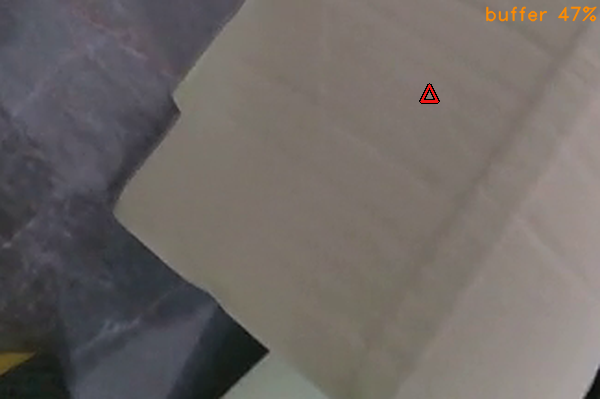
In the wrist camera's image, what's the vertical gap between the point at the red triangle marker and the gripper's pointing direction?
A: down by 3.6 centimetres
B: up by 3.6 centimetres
B

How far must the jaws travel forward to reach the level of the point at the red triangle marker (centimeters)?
1.1 centimetres

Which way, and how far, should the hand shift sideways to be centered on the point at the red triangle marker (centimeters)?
right by 0.2 centimetres

